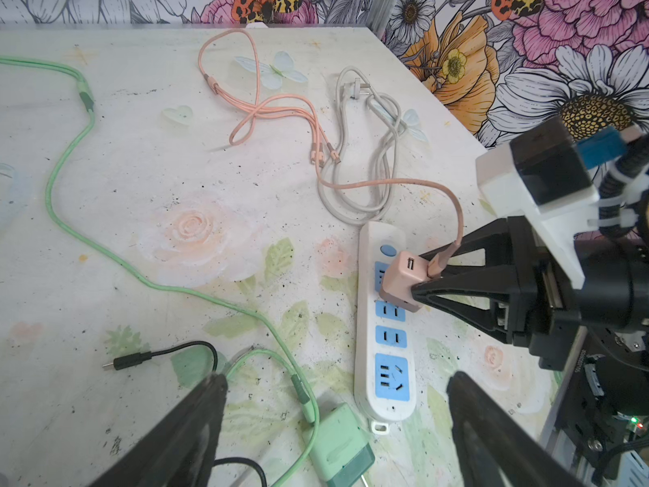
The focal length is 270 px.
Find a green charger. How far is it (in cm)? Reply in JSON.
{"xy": [340, 453], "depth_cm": 20.8}
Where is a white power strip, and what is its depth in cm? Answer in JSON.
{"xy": [384, 386], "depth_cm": 24.1}
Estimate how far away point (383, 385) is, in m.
0.244
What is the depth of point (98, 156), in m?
0.284
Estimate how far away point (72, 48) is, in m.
0.341
